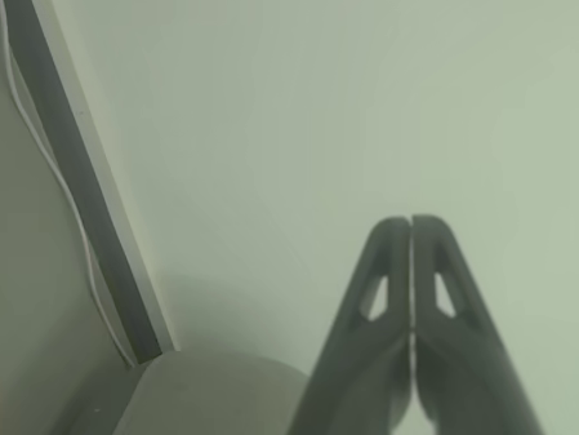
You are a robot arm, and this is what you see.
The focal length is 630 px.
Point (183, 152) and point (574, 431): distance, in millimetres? Approximately 729 mm.
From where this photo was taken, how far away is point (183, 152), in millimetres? Approximately 845 mm.
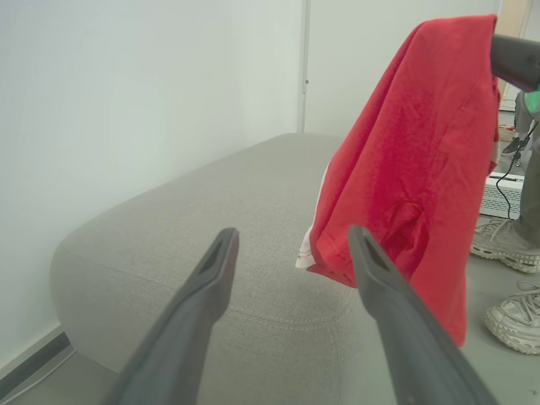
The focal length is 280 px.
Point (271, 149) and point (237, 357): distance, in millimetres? Approximately 687 mm.
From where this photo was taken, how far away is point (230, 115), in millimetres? Approximately 1130 mm.
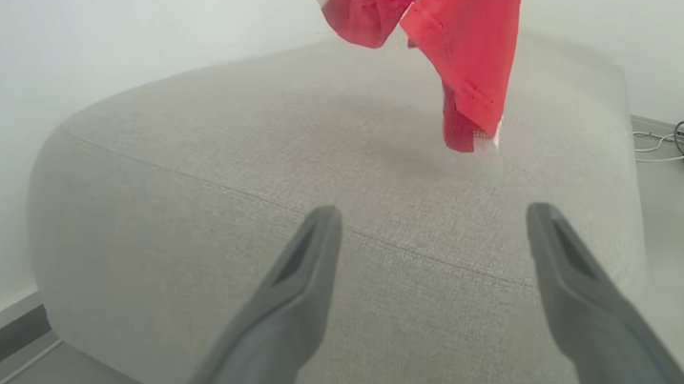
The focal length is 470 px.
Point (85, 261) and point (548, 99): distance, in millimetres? Approximately 500 mm.
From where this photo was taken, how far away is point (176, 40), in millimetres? Approximately 745 mm.
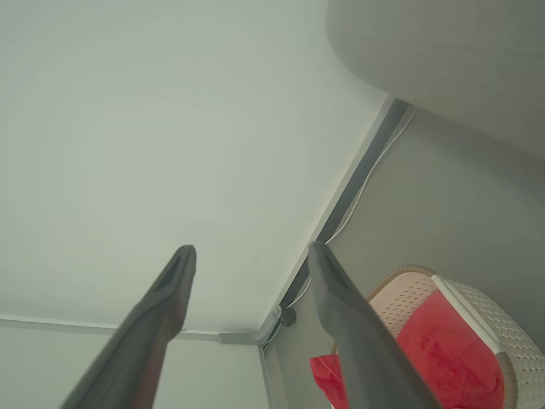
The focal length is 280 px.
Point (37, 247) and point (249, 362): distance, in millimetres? Approximately 814 mm.
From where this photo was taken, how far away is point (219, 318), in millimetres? Approximately 947 mm.
